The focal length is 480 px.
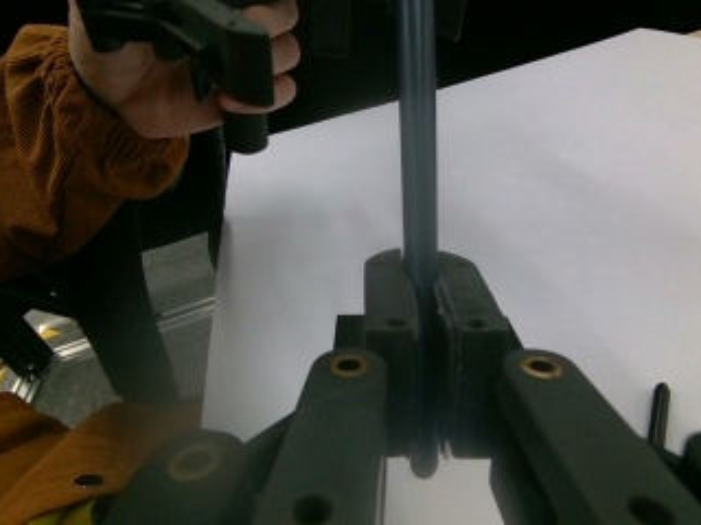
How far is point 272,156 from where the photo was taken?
0.493 metres

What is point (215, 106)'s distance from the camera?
262 mm

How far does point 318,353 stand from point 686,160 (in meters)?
0.269

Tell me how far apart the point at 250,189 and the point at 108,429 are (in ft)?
0.744

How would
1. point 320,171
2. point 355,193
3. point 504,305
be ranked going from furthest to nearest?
point 320,171 → point 355,193 → point 504,305

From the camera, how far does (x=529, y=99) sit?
1.456 feet

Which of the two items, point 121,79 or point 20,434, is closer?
point 121,79

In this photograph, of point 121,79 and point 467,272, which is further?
point 121,79

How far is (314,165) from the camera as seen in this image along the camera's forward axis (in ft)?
1.465

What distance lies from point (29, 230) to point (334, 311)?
210 millimetres

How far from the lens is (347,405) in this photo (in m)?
0.062

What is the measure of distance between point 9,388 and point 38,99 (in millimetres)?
1328

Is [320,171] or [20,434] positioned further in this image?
[320,171]

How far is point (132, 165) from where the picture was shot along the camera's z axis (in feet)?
0.970

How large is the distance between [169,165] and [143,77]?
0.065m

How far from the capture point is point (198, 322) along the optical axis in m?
1.361

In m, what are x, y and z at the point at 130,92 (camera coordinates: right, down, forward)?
(-0.116, -0.090, 0.256)

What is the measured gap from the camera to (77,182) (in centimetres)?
30.2

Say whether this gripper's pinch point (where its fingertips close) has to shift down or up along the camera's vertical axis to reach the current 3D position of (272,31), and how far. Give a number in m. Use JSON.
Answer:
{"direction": "up", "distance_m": 0.114}

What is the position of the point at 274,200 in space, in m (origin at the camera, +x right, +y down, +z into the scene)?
(-0.064, -0.053, 0.409)

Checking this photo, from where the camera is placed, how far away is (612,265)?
24.4 cm

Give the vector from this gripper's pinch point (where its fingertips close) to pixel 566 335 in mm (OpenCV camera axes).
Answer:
(86, 28, 105)

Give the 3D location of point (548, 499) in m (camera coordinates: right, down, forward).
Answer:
(0.023, 0.028, 0.054)

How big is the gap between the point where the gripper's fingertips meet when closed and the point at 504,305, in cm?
14.7

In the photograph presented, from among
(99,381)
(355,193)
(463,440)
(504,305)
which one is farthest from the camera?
(99,381)

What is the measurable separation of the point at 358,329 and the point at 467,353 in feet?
0.074

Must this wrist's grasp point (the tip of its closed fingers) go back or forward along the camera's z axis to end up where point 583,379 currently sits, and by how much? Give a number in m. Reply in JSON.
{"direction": "back", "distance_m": 0.046}
